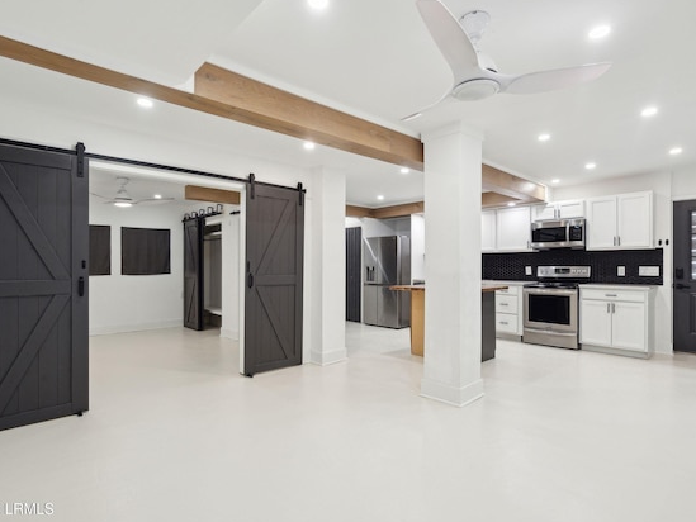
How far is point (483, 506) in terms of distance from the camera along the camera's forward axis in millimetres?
1958

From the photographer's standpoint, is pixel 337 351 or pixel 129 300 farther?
pixel 129 300

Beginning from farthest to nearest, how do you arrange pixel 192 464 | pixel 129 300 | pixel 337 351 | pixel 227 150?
1. pixel 129 300
2. pixel 337 351
3. pixel 227 150
4. pixel 192 464

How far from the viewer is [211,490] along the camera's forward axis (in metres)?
2.13

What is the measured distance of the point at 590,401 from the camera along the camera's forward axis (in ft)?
11.2

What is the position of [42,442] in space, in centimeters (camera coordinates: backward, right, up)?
(-273, -210, -125)

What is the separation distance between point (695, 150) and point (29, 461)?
6.74m

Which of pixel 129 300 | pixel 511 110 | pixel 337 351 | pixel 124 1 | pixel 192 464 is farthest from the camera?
pixel 129 300

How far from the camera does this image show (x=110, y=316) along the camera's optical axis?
23.1 ft

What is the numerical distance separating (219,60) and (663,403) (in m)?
4.48

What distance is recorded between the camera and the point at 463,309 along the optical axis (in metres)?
3.35

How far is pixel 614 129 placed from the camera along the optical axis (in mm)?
3663

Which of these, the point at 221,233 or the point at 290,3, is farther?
the point at 221,233

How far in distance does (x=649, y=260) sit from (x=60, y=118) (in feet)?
23.1

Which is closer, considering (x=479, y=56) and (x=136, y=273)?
(x=479, y=56)

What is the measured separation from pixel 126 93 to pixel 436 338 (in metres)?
3.08

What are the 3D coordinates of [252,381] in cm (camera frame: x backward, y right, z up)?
(-409, -99, -127)

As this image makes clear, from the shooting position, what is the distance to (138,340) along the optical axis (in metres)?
6.38

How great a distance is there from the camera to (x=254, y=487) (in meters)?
2.16

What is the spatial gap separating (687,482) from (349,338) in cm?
474

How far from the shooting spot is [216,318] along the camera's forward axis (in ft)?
26.2

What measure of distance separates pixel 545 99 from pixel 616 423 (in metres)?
2.58

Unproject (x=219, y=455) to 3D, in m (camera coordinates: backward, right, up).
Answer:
(-2.52, -0.82, -1.25)
